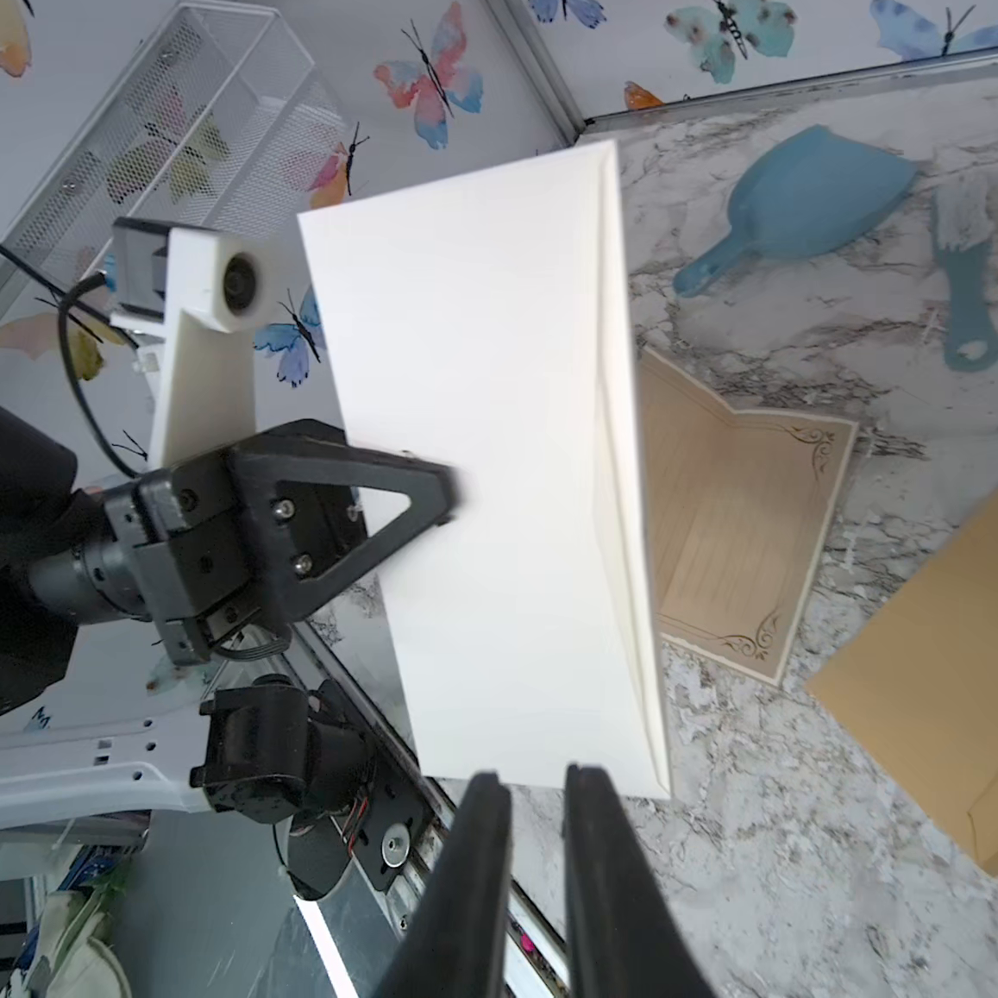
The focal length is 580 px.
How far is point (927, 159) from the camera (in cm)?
47.1
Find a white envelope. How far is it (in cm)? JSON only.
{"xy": [468, 277], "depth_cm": 17.1}
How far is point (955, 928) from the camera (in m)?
0.284
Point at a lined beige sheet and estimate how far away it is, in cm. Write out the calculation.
Position in the image: (744, 474)
Opposite edges: (673, 640), (744, 411)
Size in pixels = √((744 - 673)² + (640 - 411)²) = 240 px
Actual size ≈ 17.8 cm
Depth = focal length × actual size / size in pixels = 580 × 17.8 / 240 = 43.0 cm
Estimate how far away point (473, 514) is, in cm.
19.7
